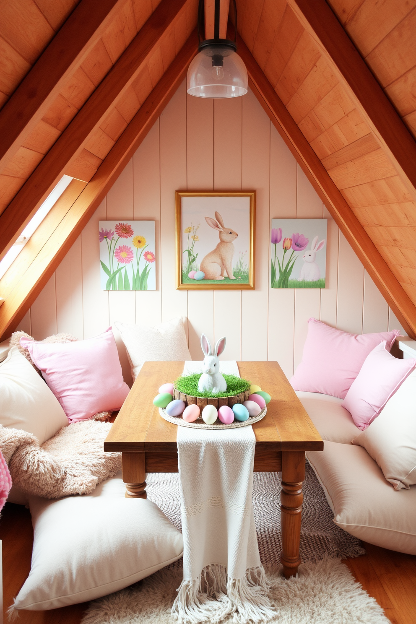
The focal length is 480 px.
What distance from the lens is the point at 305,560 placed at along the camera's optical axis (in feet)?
6.48

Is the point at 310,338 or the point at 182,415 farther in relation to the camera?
the point at 310,338

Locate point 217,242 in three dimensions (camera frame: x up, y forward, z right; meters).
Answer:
(0.47, 3.21, 0.07)

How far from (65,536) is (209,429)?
2.08ft

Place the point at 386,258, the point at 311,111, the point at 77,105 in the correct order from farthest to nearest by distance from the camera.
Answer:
1. the point at 386,258
2. the point at 311,111
3. the point at 77,105

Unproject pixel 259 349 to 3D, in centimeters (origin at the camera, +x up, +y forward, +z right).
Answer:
(-26, 333, 36)

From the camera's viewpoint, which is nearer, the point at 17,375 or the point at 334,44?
the point at 334,44

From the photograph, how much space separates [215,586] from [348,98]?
1974 millimetres

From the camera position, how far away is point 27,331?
10.8 feet

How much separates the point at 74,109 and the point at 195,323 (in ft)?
5.57

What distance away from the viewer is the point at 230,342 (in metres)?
3.32

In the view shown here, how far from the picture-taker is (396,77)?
152 centimetres

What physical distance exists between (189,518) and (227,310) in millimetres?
1774

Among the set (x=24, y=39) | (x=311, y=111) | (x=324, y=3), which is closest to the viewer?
(x=24, y=39)

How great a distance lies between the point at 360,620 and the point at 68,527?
42.7 inches

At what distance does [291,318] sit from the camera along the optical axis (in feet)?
10.8

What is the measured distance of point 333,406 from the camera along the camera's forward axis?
9.07 ft

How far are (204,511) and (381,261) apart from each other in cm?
189

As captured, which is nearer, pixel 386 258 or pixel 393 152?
pixel 393 152

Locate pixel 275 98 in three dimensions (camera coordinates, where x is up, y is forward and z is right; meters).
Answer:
(1.20, 2.68, 0.38)

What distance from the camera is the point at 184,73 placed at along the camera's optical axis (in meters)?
3.04

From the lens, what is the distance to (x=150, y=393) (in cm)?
222

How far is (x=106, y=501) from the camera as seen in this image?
73.5 inches
